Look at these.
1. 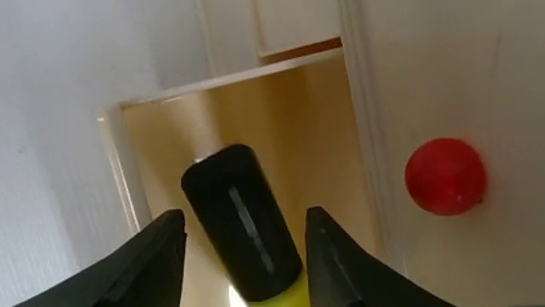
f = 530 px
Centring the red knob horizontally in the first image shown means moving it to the left.
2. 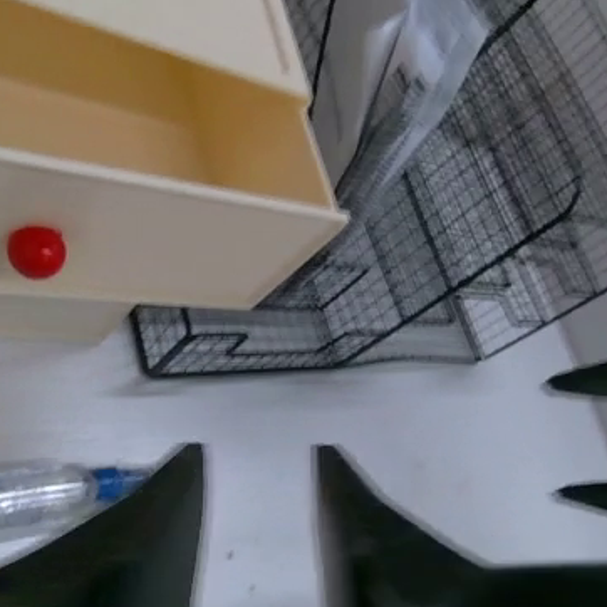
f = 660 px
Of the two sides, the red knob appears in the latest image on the left.
